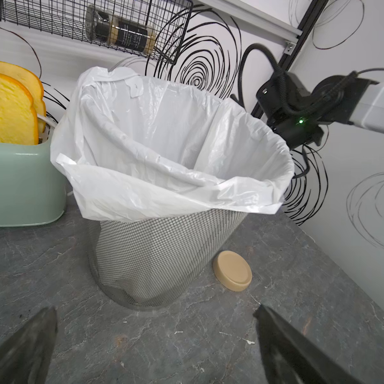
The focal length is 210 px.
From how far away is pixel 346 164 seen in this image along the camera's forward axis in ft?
2.284

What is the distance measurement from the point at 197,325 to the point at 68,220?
0.316 meters

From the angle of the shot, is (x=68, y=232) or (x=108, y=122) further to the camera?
(x=68, y=232)

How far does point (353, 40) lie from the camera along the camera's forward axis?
26.11 inches

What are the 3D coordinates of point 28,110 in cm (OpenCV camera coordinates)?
(-24.5, -11.5, 28.3)

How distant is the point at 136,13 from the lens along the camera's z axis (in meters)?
0.434

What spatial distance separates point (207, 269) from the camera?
480 millimetres

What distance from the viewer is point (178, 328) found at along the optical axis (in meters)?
0.363

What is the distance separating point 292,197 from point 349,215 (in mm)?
162

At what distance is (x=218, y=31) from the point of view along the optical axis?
0.595m

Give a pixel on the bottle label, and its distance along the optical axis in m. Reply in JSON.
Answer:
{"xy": [131, 32], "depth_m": 0.328}

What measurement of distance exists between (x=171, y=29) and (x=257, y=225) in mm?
540

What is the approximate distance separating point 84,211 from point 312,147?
0.762 metres

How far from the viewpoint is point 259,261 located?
0.565 m

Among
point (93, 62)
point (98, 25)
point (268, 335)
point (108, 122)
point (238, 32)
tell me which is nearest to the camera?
point (268, 335)

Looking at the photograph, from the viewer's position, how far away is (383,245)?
0.651m

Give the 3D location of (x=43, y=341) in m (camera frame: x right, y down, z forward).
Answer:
(-0.057, 0.054, 0.072)
